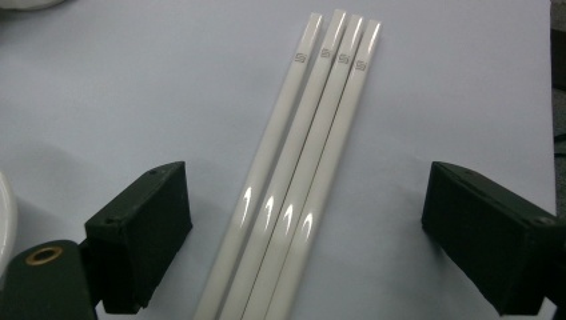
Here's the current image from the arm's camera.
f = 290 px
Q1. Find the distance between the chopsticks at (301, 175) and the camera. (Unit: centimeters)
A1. The chopsticks at (301, 175) sits about 10.3 cm away.

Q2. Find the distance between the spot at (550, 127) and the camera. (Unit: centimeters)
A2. The spot at (550, 127) sits about 12.0 cm away.

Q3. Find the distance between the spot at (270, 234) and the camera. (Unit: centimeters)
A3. The spot at (270, 234) sits about 9.4 cm away.

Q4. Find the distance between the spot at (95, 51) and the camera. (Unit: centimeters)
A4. The spot at (95, 51) sits about 13.8 cm away.

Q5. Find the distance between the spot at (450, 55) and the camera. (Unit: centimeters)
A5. The spot at (450, 55) sits about 13.7 cm away.

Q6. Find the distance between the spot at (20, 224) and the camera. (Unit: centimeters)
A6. The spot at (20, 224) sits about 10.1 cm away.

